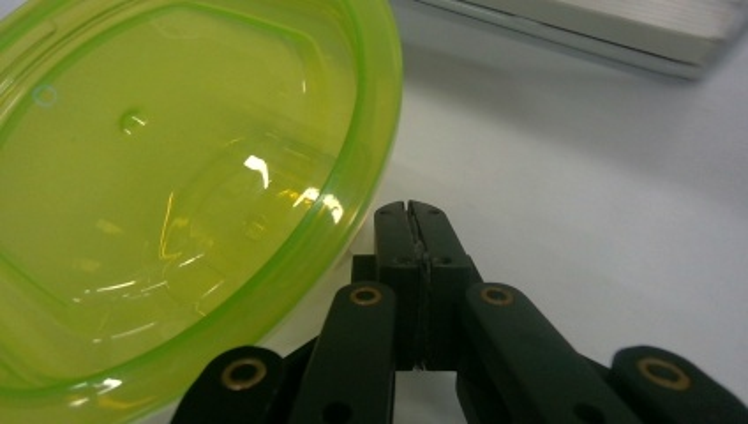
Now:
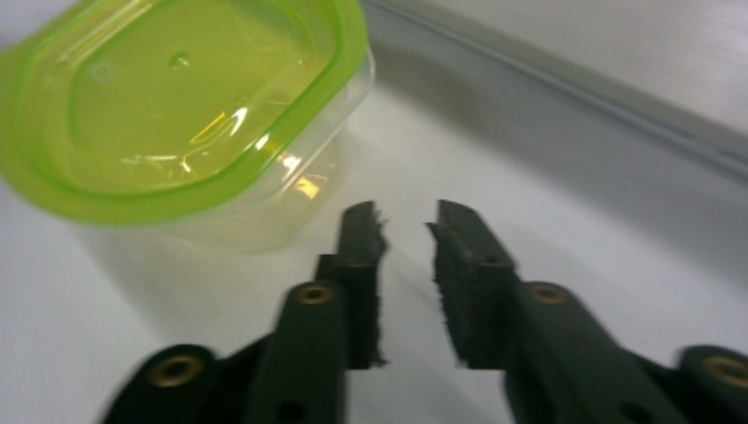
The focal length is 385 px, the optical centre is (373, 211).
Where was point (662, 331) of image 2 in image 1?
[498, 201]
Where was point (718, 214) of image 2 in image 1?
[552, 87]
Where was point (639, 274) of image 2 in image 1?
[478, 154]
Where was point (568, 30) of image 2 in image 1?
out of view
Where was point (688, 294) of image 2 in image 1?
[522, 163]
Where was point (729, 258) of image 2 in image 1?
[560, 125]
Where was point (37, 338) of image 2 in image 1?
out of view
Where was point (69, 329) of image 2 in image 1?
out of view
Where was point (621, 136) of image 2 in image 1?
[465, 32]
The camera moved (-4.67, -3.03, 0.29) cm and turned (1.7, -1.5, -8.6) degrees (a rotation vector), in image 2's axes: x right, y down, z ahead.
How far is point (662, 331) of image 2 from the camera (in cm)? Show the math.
Same point in image 1: (498, 201)
Lens distortion: small
Corrected for the turn = (498, 201) rotated by (-1.7, 1.5, 8.6) degrees = (508, 232)
Parallax in x = 508 - 662 = -154 px
Pixels from centre = 508 - 373 = 135 px
Depth = (focal length * move right - pixels from centre * move ahead) / parallax = (385 * (-4.67) - 135 * 0.29) / (-154) = (-1797.95 - 39.15) / (-154) = -1837.1 / (-154) = 11.9 cm
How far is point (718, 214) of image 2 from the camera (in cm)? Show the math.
Same point in image 1: (552, 87)
Lens distortion: small
Corrected for the turn = (552, 87) rotated by (-1.7, 1.5, 8.6) degrees = (579, 127)
Parallax in x = 579 - 718 = -139 px
Pixels from centre = 579 - 373 = 206 px
Depth = (focal length * move right - pixels from centre * move ahead) / parallax = (385 * (-4.67) - 206 * 0.29) / (-139) = (-1797.95 - 59.74) / (-139) = -1857.69 / (-139) = 13.4 cm
